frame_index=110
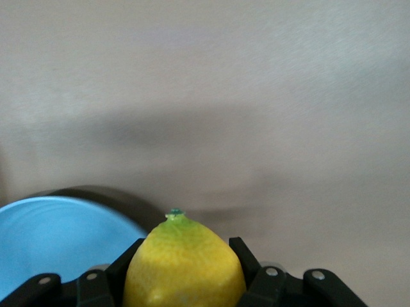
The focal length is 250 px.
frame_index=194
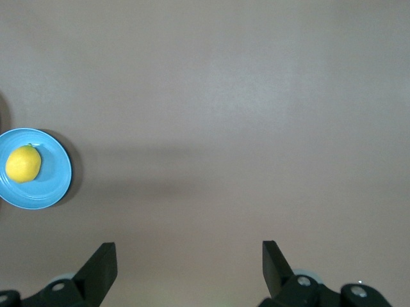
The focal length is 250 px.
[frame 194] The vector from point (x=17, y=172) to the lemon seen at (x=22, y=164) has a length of 2 cm.
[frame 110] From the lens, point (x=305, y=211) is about 21 cm away.
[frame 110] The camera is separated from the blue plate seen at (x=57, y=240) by 23 cm.
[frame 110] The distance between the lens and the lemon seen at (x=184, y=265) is 10 cm.
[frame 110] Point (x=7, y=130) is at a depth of 21 cm.
